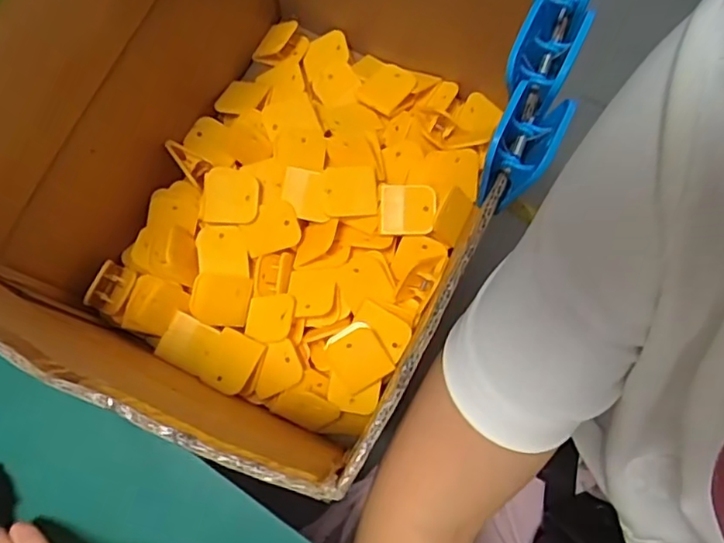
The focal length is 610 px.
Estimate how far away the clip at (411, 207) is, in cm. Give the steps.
Opposite edges: (379, 209), (436, 209)
Physical span ~ 5.5 cm
Apparent span = 436 - 379 = 57 px
Distance from the camera = focal length * physical span / apparent span = 610 * 5.5 / 57 = 58.9 cm
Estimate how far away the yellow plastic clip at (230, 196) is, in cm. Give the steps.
Opposite edges: (201, 196), (259, 196)
Physical span ~ 5.6 cm
Apparent span = 259 - 201 = 58 px
Distance from the camera = focal length * physical span / apparent span = 610 * 5.6 / 58 = 58.9 cm
